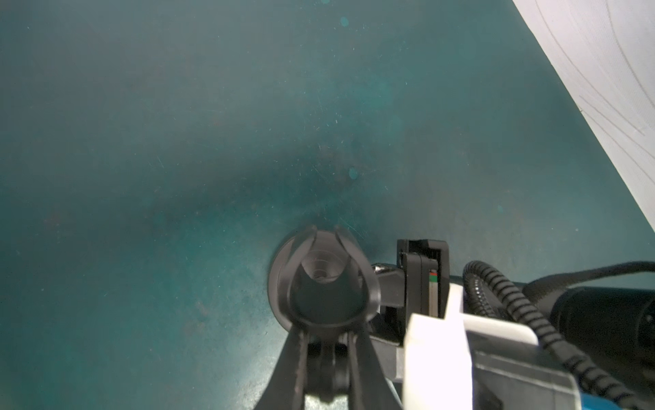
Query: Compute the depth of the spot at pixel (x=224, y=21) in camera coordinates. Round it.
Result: 31 cm
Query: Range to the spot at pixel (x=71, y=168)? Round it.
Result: 26 cm
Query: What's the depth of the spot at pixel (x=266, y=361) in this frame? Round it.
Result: 25 cm
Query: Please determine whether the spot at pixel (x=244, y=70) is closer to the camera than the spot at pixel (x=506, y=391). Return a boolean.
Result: false
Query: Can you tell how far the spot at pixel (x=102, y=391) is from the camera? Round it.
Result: 23 cm
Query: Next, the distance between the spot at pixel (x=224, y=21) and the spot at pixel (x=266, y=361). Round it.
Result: 41 cm
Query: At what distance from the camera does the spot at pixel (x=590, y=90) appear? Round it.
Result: 36 cm
